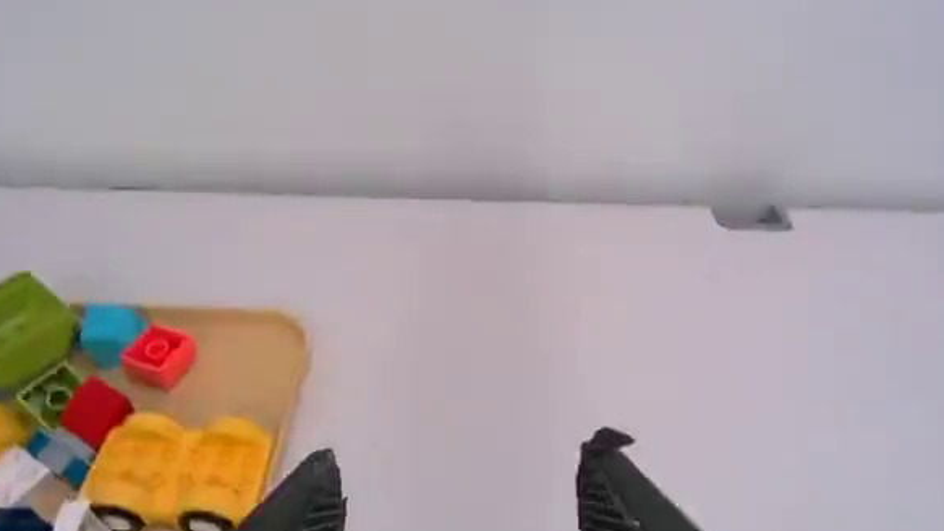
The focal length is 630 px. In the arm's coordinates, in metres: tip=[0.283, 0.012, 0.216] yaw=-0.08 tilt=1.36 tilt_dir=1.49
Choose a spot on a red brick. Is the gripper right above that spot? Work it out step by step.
Red brick: at (94, 408)
Going straight down, the gripper lands: below the picture
Offset right in the picture ≈ -0.213 m
Offset up in the picture ≈ 0.180 m
Picture right, in the arm's axes = (cos(yaw), sin(yaw)) = (cos(-0.08), sin(-0.08)) = (0.997, -0.080)
Picture up, in the arm's axes = (-sin(yaw), cos(yaw)) = (0.080, 0.997)
Move = offset right × picture right + offset up × picture up = -0.213 × (0.997, -0.080) + 0.180 × (0.080, 0.997) = (-0.198, 0.196) m
New position = tip + move = (0.283, 0.012) + (-0.198, 0.196) = (0.085, 0.208) m
Distance to move = √((-0.198)² + 0.196²) = 0.279 m
Lined up (within 0.02 m)? 0.279 ≥ 0.02, so no
